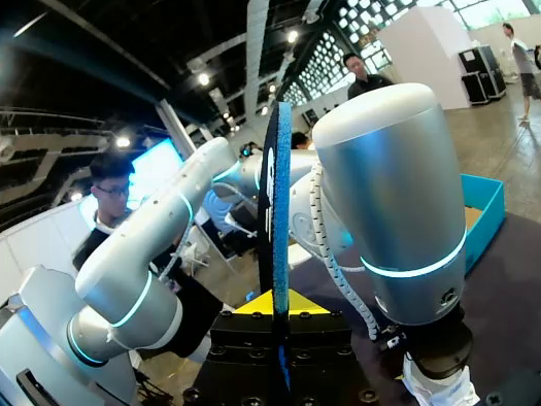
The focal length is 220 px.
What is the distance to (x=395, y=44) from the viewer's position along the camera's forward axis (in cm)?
390.0

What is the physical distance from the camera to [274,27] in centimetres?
462.6

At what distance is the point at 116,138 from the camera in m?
5.006

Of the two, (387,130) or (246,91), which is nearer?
(387,130)

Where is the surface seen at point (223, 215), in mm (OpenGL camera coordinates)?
(-703, -188, -3163)

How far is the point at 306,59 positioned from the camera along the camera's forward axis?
6.203 meters

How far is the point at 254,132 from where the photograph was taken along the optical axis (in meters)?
7.079

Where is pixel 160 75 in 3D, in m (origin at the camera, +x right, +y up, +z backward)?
(-2.971, 3.394, -4.513)

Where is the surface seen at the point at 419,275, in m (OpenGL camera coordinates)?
(0.097, -0.047, -0.111)

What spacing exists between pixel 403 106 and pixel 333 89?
7.745 m

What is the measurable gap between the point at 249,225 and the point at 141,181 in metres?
1.499

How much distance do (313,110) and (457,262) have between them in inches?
297.06

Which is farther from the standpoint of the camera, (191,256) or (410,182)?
(191,256)

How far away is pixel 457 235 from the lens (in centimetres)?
10.3

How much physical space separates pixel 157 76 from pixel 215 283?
207.06 inches

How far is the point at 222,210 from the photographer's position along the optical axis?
3.157 meters

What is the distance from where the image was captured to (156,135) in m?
5.853

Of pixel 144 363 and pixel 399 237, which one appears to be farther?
pixel 144 363

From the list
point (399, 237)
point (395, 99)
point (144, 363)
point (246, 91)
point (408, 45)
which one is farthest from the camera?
point (246, 91)

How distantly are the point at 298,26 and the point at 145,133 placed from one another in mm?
5600

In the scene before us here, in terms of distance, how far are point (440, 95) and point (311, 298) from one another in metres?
5.887

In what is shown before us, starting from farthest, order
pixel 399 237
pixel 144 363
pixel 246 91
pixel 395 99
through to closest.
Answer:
pixel 246 91 → pixel 144 363 → pixel 399 237 → pixel 395 99

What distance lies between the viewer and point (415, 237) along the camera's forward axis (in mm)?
106
